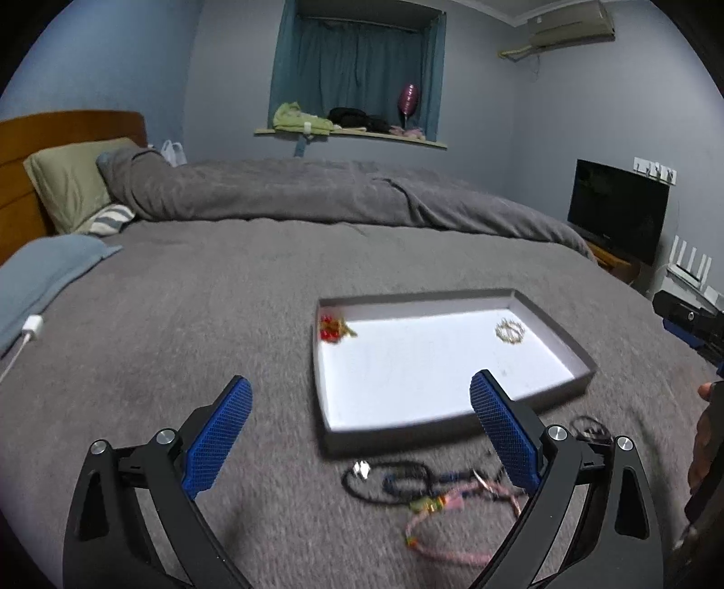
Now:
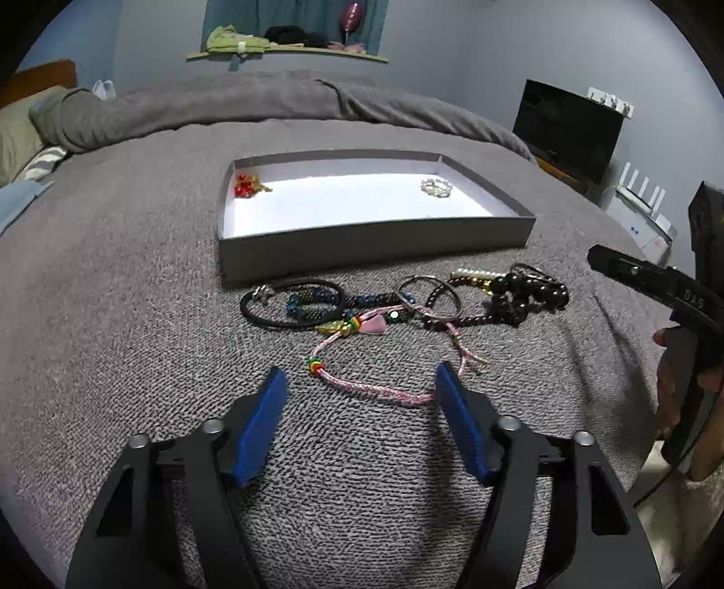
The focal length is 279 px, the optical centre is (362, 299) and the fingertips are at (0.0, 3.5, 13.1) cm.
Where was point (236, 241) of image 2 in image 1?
[342, 433]
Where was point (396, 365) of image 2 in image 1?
[468, 537]
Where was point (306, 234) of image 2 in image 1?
[404, 429]
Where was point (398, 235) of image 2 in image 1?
[480, 419]
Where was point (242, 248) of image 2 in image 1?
[347, 436]
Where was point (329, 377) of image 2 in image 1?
[422, 550]
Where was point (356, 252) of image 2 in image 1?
[443, 434]
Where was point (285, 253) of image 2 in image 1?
[383, 440]
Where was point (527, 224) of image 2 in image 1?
[589, 377]
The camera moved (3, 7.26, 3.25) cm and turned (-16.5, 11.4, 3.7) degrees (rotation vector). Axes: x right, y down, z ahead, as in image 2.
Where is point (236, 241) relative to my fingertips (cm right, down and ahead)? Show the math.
Same point in image 1: (342, 433)
Lens distortion: too large to triangulate
Depth by eye ~ 15.0 cm
Right of the camera ~ -7.4 cm
Down from the camera ~ -3.4 cm
Offset = (right, down, depth) - fingertips = (-7.4, -3.4, 15.0) - (0.0, 3.5, 13.1) = (-7.4, -6.9, 1.9) cm
Is that point where the fingertips would close? no
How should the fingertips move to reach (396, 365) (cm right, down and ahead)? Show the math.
Same point in image 1: (468, 537)
Lens distortion: too large to triangulate
Depth by eye ~ 13.7 cm
Right of the camera = (x - centre x) * depth / focal length = (396 - 362) * 13.7 / 279 = 1.7 cm
Down from the camera = (y - centre y) * depth / focal length = (365 - 299) * 13.7 / 279 = 3.2 cm
Offset = (right, down, depth) - fingertips = (1.7, 3.2, 13.7) - (0.0, 3.5, 13.1) = (1.7, -0.3, 0.6) cm
Is that point where the fingertips would close? maybe
